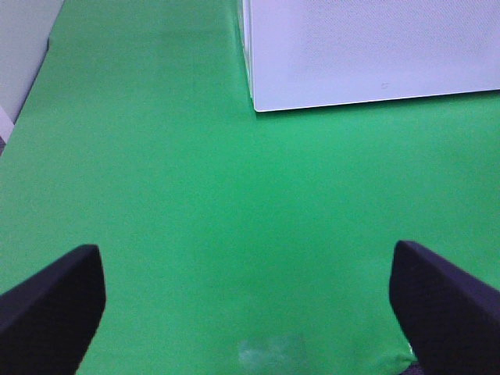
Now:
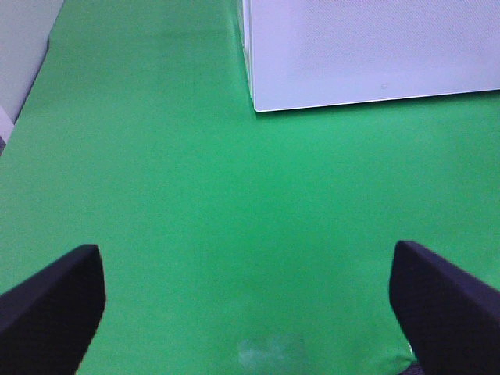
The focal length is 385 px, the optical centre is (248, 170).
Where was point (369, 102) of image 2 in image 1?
[369, 102]
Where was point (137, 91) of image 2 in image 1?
[136, 91]
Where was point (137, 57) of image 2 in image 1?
[137, 57]
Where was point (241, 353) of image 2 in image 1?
[240, 353]
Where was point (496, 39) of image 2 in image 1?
[496, 39]
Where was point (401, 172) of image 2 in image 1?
[401, 172]
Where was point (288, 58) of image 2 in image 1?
[288, 59]
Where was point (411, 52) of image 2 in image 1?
[411, 52]
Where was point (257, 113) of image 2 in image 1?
[257, 113]
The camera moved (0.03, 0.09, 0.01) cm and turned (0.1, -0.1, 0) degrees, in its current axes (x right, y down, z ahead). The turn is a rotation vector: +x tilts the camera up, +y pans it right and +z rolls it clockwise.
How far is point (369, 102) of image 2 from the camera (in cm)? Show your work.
Match in image 1: (369, 102)
Lens distortion: small
Corrected for the turn = (369, 102) rotated by (-0.1, 0.1, 0) degrees = (370, 103)
Disparity in x = 370 - 369 = 1 px, too small to triangulate
Depth by eye ≈ 54.7 cm
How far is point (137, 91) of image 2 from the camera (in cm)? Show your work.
Match in image 1: (136, 91)
Lens distortion: small
Corrected for the turn = (136, 91) rotated by (-0.1, 0.1, 0) degrees = (137, 92)
Disparity in y = 92 - 91 = 1 px, too small to triangulate
Depth by eye ≈ 59.6 cm
